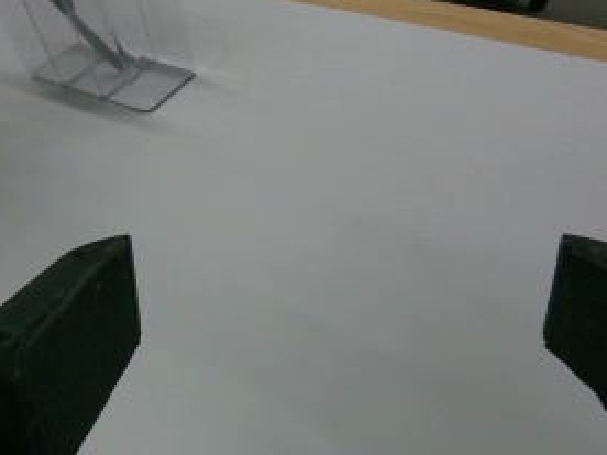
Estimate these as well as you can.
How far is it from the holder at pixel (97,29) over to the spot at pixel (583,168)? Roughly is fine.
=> 30 cm
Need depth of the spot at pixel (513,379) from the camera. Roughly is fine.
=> 20 cm
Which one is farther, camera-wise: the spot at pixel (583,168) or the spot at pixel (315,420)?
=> The spot at pixel (583,168)
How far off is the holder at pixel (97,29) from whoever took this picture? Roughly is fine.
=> 29 cm
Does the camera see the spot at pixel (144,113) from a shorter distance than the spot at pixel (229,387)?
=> No
